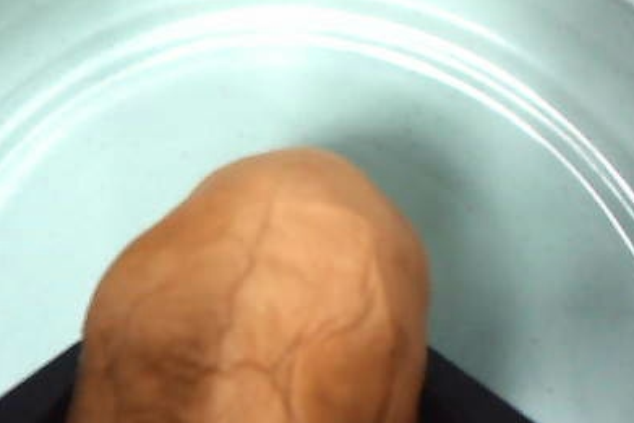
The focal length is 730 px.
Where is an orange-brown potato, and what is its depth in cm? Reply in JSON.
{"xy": [242, 417], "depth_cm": 7.6}
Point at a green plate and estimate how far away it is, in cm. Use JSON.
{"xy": [552, 123], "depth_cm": 13.3}
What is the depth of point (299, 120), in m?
0.147
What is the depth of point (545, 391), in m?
0.131
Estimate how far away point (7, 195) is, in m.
0.157
